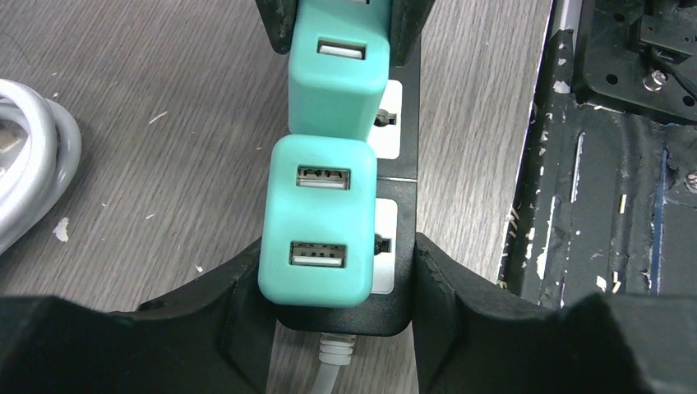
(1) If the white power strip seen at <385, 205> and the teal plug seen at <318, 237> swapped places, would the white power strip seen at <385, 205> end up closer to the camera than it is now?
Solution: yes
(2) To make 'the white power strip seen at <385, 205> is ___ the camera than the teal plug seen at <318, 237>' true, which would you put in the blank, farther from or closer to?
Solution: farther from
